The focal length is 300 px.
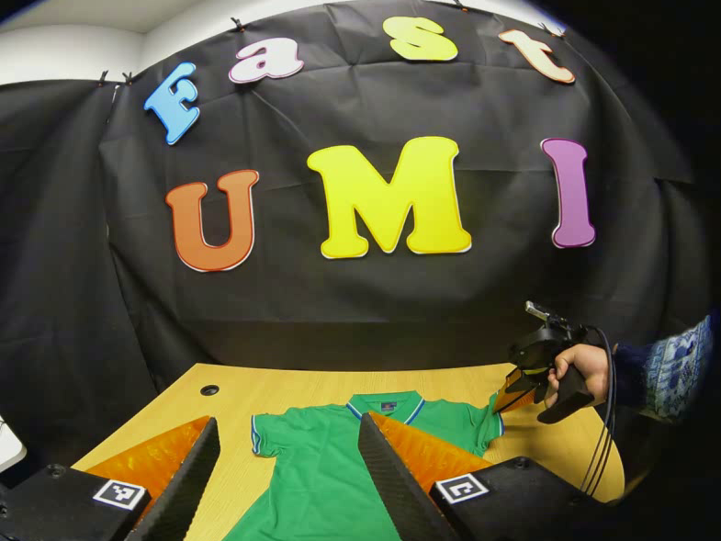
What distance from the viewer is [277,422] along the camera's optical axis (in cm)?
50.8

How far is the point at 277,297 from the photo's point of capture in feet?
2.240

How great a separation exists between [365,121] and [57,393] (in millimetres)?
1205

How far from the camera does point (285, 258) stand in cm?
67.3

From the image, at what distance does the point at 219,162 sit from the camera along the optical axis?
66.8cm

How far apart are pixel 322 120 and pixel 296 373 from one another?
0.723 m

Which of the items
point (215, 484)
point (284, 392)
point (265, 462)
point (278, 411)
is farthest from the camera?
point (284, 392)

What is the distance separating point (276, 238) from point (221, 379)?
0.447m

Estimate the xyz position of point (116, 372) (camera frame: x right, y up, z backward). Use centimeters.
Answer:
(-76.1, -35.9, -64.0)

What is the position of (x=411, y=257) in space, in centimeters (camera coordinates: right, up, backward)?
(11.2, 3.3, -63.2)

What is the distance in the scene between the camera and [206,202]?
680 millimetres

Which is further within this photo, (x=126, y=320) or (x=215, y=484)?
(x=126, y=320)

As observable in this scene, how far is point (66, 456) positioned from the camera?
383mm

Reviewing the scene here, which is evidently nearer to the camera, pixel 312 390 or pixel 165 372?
pixel 312 390

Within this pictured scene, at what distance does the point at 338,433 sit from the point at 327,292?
13.76 inches

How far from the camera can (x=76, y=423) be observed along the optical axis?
0.467m

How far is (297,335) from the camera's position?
69.4cm

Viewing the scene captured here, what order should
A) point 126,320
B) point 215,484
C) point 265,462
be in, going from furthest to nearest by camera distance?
point 126,320, point 265,462, point 215,484

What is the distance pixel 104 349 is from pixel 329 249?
0.772 metres

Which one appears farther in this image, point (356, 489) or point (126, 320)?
point (126, 320)

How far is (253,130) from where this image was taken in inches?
25.57

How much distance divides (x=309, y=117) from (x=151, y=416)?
0.903 meters

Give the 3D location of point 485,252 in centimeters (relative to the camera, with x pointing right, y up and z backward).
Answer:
(27.5, 5.0, -60.5)
